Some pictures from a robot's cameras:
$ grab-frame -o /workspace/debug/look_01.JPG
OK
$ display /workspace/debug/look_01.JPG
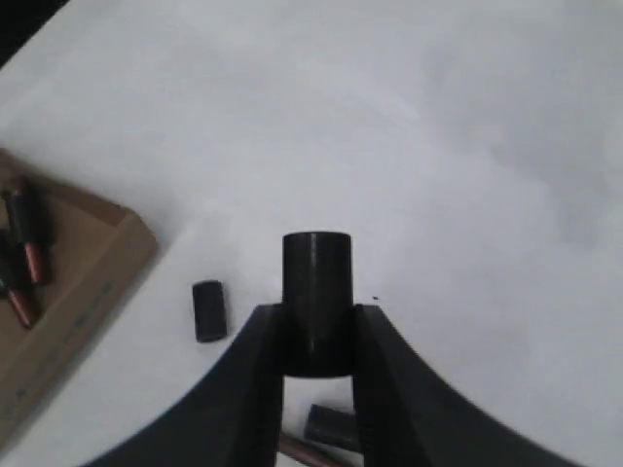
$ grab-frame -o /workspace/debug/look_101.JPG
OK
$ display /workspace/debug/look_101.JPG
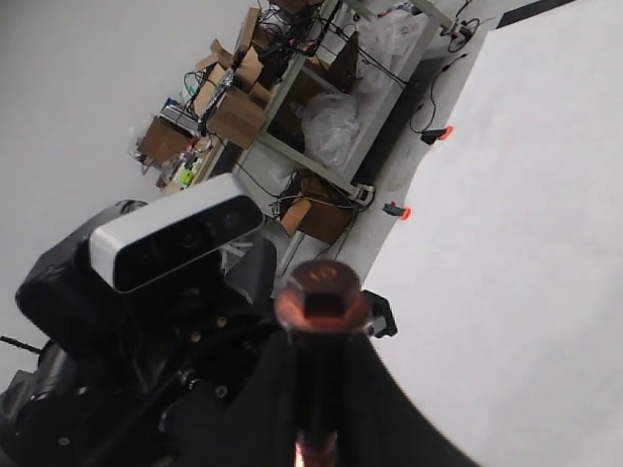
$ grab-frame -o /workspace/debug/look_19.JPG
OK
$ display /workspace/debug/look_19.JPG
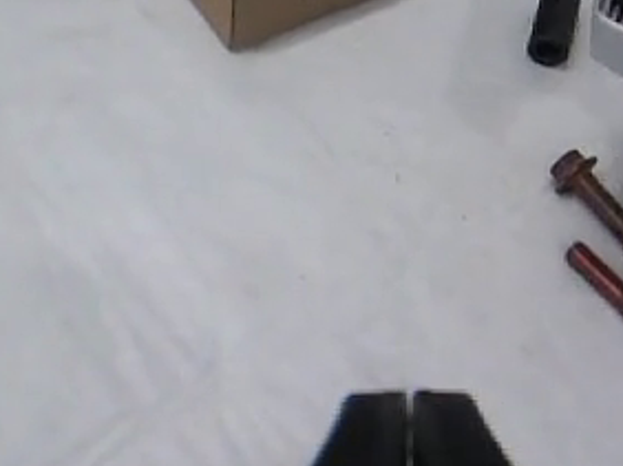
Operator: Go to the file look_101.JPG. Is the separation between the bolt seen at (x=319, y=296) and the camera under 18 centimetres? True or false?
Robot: true
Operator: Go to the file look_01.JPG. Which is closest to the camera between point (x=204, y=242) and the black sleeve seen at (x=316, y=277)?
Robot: the black sleeve seen at (x=316, y=277)
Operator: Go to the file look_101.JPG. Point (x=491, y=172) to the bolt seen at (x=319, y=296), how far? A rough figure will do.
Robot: My estimate is 51 centimetres.
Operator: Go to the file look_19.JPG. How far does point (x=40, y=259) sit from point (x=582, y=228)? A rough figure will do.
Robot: They're about 20 centimetres apart.
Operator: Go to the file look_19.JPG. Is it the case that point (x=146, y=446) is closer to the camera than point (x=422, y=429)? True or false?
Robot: false
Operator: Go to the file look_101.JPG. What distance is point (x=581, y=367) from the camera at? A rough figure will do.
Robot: 37 centimetres.
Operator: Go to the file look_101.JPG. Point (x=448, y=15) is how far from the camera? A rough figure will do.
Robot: I'd say 231 centimetres.
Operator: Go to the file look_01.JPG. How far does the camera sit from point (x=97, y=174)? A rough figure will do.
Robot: Close to 32 centimetres.
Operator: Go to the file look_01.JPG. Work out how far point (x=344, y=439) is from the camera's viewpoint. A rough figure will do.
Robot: Roughly 25 centimetres from the viewpoint.
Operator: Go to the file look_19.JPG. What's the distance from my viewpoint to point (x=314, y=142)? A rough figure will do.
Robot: Maybe 42 centimetres.
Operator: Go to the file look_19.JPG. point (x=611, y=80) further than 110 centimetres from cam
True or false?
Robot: false
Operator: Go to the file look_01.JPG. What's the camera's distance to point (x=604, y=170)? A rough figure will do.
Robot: The depth is 35 centimetres.
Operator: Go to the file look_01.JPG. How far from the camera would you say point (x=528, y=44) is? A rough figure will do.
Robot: About 39 centimetres from the camera.
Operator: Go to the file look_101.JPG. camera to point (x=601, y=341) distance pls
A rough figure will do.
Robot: Depth: 36 centimetres.
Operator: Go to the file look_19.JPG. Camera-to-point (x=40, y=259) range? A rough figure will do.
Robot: It's roughly 39 centimetres from the lens.
